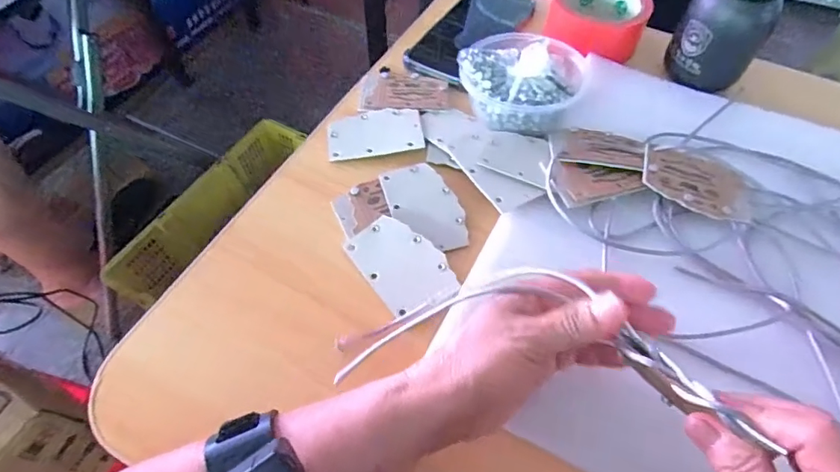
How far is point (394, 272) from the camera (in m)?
0.370
